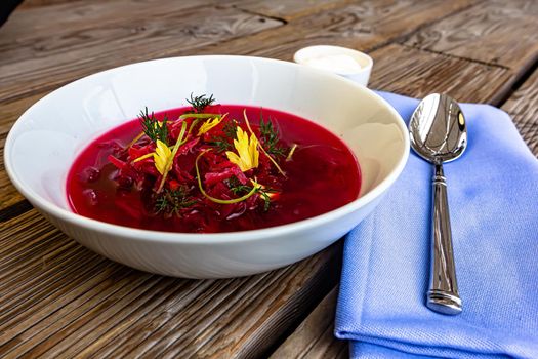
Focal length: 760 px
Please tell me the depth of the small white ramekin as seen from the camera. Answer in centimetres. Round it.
56
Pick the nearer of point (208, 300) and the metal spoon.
point (208, 300)
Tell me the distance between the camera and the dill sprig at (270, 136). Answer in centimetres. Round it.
43
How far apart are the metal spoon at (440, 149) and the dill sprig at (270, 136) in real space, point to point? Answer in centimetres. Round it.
11
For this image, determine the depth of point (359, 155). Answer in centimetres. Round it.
43
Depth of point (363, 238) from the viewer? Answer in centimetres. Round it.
39
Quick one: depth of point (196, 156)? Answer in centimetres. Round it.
40
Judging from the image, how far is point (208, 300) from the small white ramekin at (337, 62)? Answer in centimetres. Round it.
26
